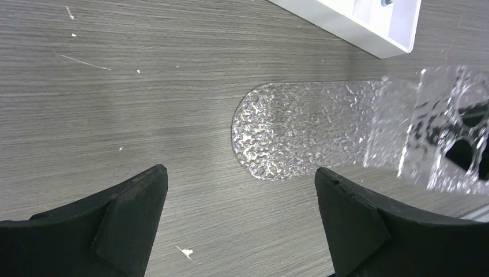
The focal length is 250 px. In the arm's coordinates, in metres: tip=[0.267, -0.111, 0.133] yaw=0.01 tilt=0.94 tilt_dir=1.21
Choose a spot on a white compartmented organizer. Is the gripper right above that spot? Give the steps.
White compartmented organizer: at (337, 17)
Spot straight below the gripper: (190, 155)
Offset right in the picture: about 0.162 m
Offset up in the picture: about 0.157 m
Picture right, in the arm's axes = (cos(yaw), sin(yaw)) = (cos(0.01), sin(0.01)) = (1.000, 0.010)
Picture up, in the arm's axes = (-sin(yaw), cos(yaw)) = (-0.010, 1.000)
Move = offset right * picture right + offset up * picture up = 0.162 * (1.000, 0.010) + 0.157 * (-0.010, 1.000) = (0.160, 0.159) m
New position = tip + move = (0.267, -0.111) + (0.160, 0.159) = (0.427, 0.048) m
Length of the move = sqrt(0.160^2 + 0.159^2) = 0.226 m
Lined up (within 0.02 m)? 0.226 >= 0.02, so no
